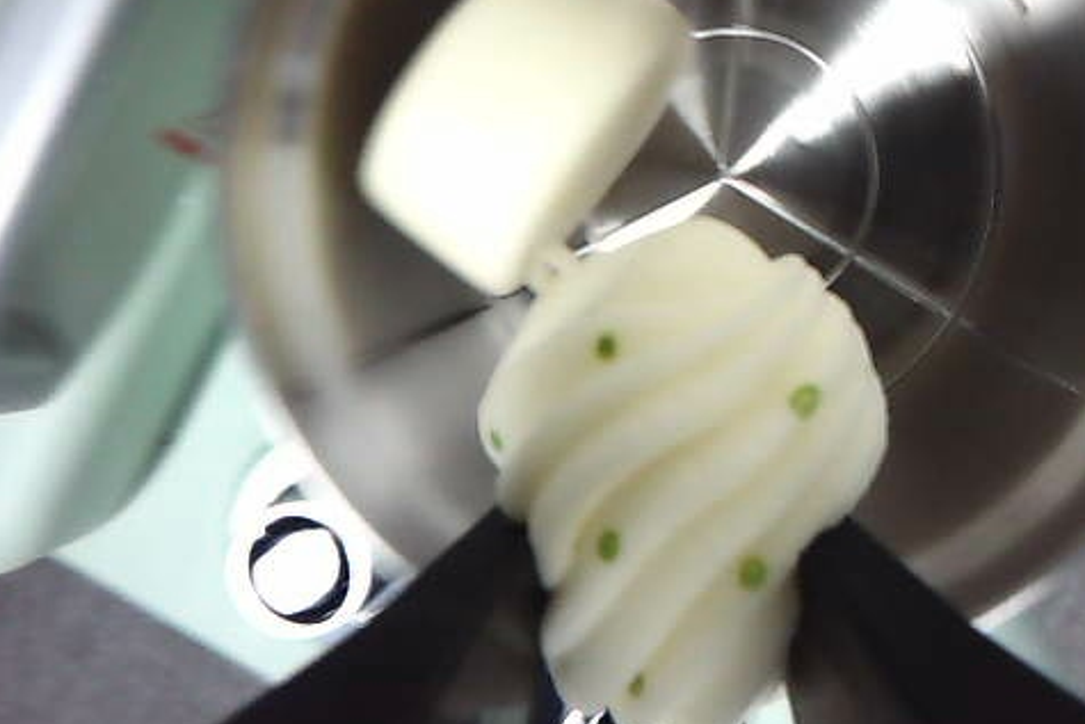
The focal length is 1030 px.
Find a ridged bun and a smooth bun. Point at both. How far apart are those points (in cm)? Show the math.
Ridged bun: at (688, 455), depth ~ 10.0 cm
Smooth bun: at (524, 103), depth ~ 16.5 cm
Difference across the image ~ 5.1 cm
Depth difference = 16.5 - 10.0 = 6.5 cm
Total distance = sqrt(difference across the image**2 + depth difference**2) = sqrt(5.1**2 + 6.5**2) = 8.3 cm
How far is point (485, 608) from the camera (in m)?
0.089
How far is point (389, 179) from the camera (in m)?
0.177
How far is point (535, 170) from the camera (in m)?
0.171
